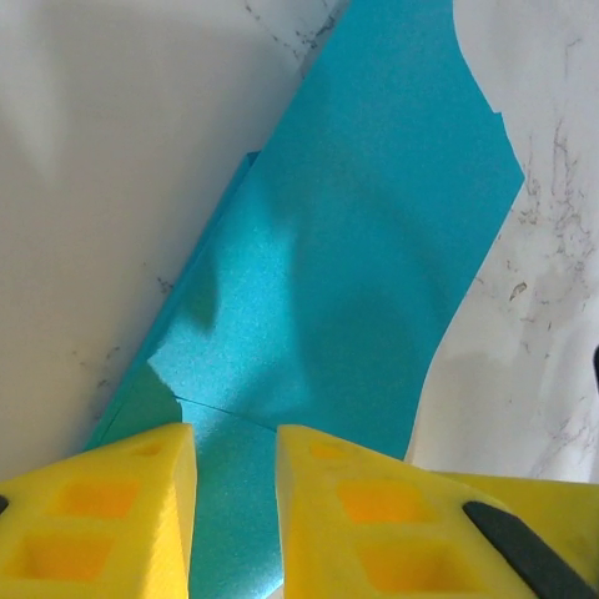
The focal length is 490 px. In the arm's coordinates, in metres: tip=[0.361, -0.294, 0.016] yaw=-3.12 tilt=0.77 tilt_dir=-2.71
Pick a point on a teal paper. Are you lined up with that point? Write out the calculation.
Teal paper: at (320, 292)
Where the gripper would land, going straight down: (227, 444)
Gap right in the picture: about 0.025 m
Gap up in the picture: about 0.027 m
Picture right, in the arm's axes = (cos(yaw), sin(yaw)) = (cos(-3.12), sin(-3.12)) = (-1.000, -0.022)
Picture up, in the arm's axes = (-sin(yaw), cos(yaw)) = (0.022, -1.000)
Move = gap right * picture right + gap up * picture up = 0.025 * (-1.000, -0.022) + 0.027 * (0.022, -1.000) = (-0.024, -0.028) m
New position = tip + move = (0.361, -0.294) + (-0.024, -0.028) = (0.337, -0.322) m
Length of the move = sqrt((-0.024)^2 + (-0.028)^2) = 0.037 m
Lined up (within 0.02 m)? 0.037 >= 0.02, so no
